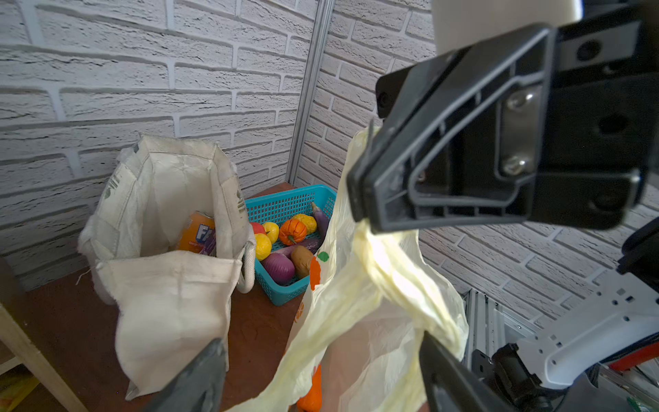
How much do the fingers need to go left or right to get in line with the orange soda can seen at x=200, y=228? That's 0.24 meters left.
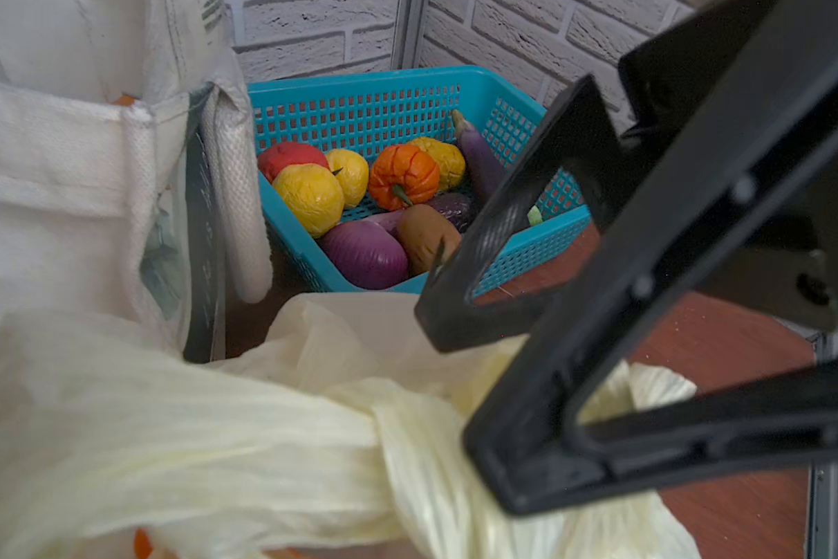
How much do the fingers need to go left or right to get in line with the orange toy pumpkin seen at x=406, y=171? That's 0.08 meters left.
